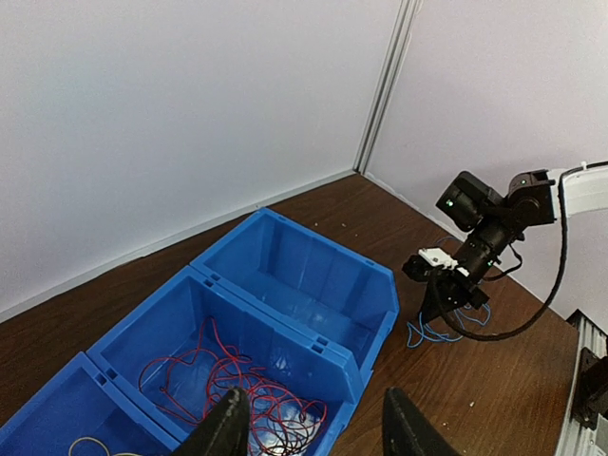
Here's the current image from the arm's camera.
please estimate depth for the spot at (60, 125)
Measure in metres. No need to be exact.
0.30 metres.
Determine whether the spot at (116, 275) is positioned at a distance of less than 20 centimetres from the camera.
No.
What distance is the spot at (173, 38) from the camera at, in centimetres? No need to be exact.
34 centimetres.
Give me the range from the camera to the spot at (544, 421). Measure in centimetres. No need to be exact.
37 centimetres.
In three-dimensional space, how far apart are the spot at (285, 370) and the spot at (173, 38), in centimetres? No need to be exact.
44 centimetres.
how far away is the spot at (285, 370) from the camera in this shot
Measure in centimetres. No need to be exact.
34 centimetres.
